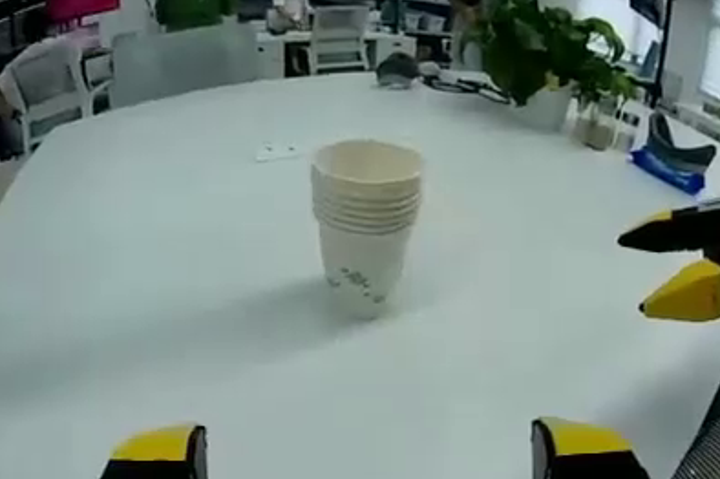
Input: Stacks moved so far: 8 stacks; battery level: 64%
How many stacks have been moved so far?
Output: 8 stacks have been moved so far.
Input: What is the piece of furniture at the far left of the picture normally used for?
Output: Sitting on
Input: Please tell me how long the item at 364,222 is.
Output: 0.132 meters
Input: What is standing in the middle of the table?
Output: A stack of paper cups
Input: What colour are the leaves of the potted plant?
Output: Green
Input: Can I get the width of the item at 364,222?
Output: 0.061 meters
